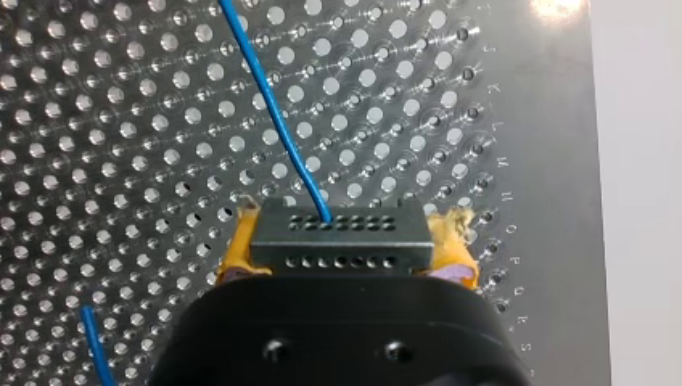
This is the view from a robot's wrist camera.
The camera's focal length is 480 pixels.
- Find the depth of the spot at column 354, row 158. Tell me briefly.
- Somewhere near 11.3 in.
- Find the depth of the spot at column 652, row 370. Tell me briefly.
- Somewhere near 13.4 in.
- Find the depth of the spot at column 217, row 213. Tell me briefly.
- Somewhere near 11.5 in.
